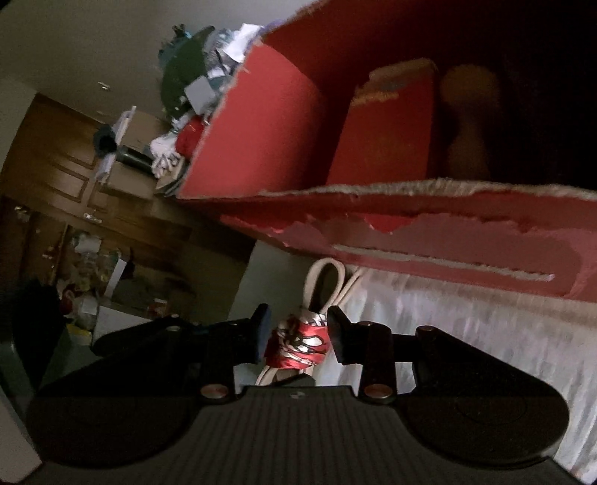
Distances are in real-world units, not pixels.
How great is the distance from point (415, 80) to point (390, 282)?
16.4 cm

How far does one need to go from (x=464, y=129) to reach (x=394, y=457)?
0.184 meters

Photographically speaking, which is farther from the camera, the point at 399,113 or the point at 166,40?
the point at 166,40

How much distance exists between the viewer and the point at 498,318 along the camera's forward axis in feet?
0.443

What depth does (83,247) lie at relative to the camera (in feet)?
5.927

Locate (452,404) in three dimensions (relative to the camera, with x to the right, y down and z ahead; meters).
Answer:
(0.033, 0.035, 0.045)

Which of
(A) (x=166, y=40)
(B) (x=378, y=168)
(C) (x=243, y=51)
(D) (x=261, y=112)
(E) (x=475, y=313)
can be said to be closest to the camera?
(E) (x=475, y=313)

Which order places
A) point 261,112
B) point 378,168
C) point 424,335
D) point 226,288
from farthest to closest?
point 226,288 → point 261,112 → point 378,168 → point 424,335

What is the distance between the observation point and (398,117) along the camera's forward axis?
182mm

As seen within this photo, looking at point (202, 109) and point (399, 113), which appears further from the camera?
point (202, 109)

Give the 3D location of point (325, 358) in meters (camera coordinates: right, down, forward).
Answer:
(0.023, 0.095, 0.210)

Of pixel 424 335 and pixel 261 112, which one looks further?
pixel 261 112

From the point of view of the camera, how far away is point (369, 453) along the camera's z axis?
3.5 cm

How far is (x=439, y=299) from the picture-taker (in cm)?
16.8

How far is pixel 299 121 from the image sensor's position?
0.890 feet

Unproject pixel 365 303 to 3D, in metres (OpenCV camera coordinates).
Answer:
(0.053, 0.048, 0.206)

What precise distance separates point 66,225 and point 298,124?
92.98 inches

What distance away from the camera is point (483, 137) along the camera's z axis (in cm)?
13.9

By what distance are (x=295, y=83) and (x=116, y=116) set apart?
1935 millimetres

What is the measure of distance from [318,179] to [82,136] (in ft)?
7.818

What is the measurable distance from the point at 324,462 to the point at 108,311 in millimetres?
1729

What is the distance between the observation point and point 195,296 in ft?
6.326

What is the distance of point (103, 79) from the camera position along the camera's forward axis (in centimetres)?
105.0
